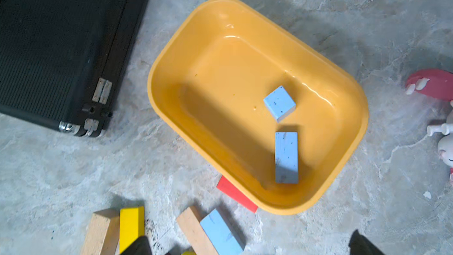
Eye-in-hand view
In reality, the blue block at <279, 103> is 0.030 meters wide.
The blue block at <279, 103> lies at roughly 0.274 meters from the camera.
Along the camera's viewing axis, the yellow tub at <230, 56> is 0.326 meters out.
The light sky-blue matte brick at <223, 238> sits 0.279 meters from the camera.
